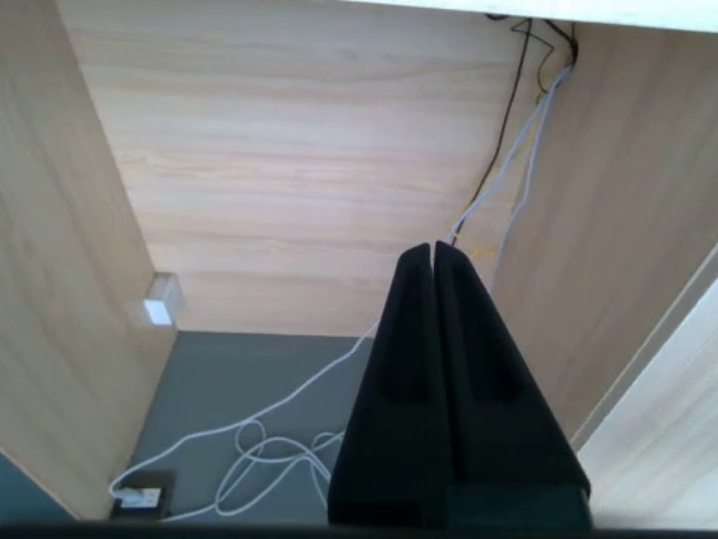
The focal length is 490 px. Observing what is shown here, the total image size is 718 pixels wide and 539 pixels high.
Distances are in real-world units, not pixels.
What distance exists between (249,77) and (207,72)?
6.2 cm

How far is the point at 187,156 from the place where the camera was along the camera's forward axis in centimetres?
89.2

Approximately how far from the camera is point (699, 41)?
43.3cm

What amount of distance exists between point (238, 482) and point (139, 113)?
69.3cm

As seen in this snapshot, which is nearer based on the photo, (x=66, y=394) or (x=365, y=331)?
(x=66, y=394)

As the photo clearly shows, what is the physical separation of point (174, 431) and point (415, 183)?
2.303 feet

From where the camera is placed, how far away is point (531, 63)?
0.72 metres

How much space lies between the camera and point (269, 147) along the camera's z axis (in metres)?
0.87

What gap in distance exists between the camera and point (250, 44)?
0.75 metres

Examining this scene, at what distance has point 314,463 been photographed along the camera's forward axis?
101.2cm

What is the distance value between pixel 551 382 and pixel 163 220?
75.3 cm

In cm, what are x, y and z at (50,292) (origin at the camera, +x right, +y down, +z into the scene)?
(-44.3, 3.4, 76.3)

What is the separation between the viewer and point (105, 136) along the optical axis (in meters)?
0.87

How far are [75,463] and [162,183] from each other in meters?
0.49

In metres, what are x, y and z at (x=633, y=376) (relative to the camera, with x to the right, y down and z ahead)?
(0.283, 0.111, 0.498)

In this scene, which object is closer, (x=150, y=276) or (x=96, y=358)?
(x=96, y=358)

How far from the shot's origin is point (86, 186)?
2.712 feet

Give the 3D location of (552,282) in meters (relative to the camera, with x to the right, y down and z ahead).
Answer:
(0.279, 0.019, 0.705)

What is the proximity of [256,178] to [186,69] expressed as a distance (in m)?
0.21

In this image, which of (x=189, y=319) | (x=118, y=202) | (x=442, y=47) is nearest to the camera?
(x=442, y=47)

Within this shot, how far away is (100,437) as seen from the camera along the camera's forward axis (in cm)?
92.0

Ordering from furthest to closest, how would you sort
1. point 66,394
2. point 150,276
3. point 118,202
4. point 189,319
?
point 189,319 → point 150,276 → point 118,202 → point 66,394

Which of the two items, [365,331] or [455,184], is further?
[365,331]
